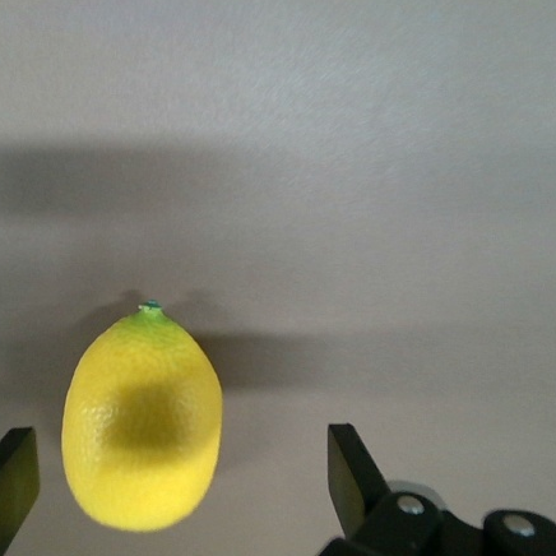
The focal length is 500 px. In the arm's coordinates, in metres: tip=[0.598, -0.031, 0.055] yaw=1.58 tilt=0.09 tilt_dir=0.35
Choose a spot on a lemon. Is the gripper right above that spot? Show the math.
Lemon: at (143, 399)
Where the gripper would land: (183, 431)
Error right in the picture ≈ -0.012 m
Error up in the picture ≈ 0.014 m
Picture right, in the arm's axes = (cos(yaw), sin(yaw)) = (cos(1.58), sin(1.58)) = (-0.009, 1.000)
Picture up, in the arm's axes = (-sin(yaw), cos(yaw)) = (-1.000, -0.009)
Move = error right · picture right + error up · picture up = -0.012 · (-0.009, 1.000) + 0.014 · (-1.000, -0.009) = (-0.014, -0.012) m
New position = tip + move = (0.598, -0.031) + (-0.014, -0.012) = (0.584, -0.043) m
Distance to move = √((-0.014)² + (-0.012)²) = 0.018 m
Lined up (within 0.02 m)? 0.018 < 0.02, so yes
